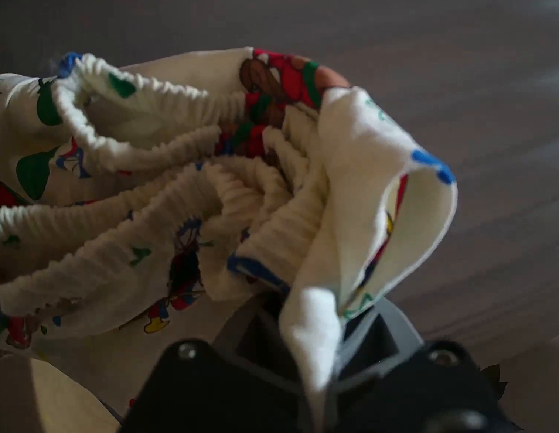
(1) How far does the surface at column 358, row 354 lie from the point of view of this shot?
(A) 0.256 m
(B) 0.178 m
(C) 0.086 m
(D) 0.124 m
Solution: C
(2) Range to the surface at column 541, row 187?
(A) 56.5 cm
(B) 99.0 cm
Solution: B
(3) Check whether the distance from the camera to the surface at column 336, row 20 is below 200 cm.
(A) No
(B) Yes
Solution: B
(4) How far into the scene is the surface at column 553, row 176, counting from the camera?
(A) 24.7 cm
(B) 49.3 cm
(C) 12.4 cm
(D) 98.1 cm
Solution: D
